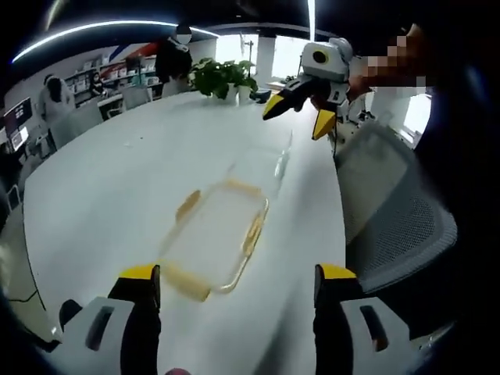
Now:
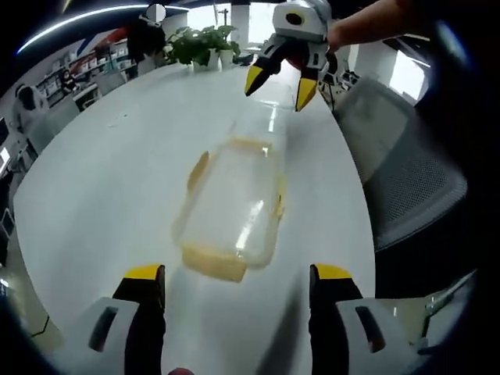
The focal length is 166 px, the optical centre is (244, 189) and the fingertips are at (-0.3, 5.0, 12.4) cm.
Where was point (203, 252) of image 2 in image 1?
[180, 272]
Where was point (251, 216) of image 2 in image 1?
[226, 250]
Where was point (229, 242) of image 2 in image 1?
[202, 268]
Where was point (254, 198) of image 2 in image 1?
[232, 235]
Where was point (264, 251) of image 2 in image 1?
[230, 279]
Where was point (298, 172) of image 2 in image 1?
[283, 216]
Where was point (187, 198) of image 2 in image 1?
[175, 225]
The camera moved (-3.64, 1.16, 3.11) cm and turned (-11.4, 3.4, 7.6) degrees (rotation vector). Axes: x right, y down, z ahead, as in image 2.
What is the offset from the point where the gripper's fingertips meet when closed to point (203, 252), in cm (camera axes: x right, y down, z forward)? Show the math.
Match in image 1: (180, 272)
Lens distortion: too large to triangulate
Depth by eye ≈ 15.7 cm
Right of the camera ≈ -4.2 cm
Down from the camera ≈ 6.4 cm
Offset = (right, down, depth) − fingertips = (-4.2, 6.4, 15.7) − (-0.3, 5.0, 12.4) = (-3.9, 1.4, 3.3) cm
Between the fingers? no
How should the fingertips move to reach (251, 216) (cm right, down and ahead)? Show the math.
Match in image 1: (226, 250)
Lens distortion: small
Without the rotation = (226, 250) rotated by (11.4, -3.4, -7.6) degrees = (223, 217)
Disparity in x = 223 − 251 = -28 px
Pixels from centre = 223 − 244 = -21 px
Depth = (focal length × move right − pixels from centre × move ahead) ÷ disparity = (166 × (-3.64) − (-21) × 3.11) ÷ (-28) = (-604.24 − (-65.31)) ÷ (-28) = -538.93 ÷ (-28) = 19.2 cm
Right of the camera = (x − centre x) × depth ÷ focal length = (251 − 244) × 19.2 ÷ 166 = 0.8 cm
Down from the camera = (y − centre y) × depth ÷ focal length = (216 − 189) × 19.2 ÷ 166 = 3.1 cm
Offset = (right, down, depth) − fingertips = (0.8, 3.1, 19.2) − (-0.3, 5.0, 12.4) = (1.1, -1.9, 6.8) cm
Between the fingers? no
